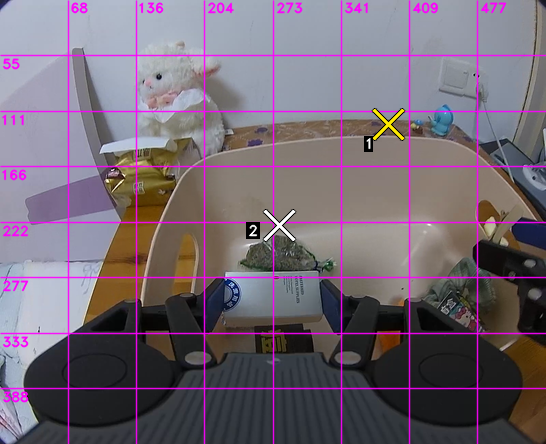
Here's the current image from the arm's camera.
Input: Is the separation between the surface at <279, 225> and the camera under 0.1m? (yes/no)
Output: no
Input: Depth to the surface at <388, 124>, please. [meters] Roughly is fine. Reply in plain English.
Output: Approximately 0.49m.
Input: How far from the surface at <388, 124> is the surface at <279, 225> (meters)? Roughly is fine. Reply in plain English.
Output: Straight line: 0.39m.
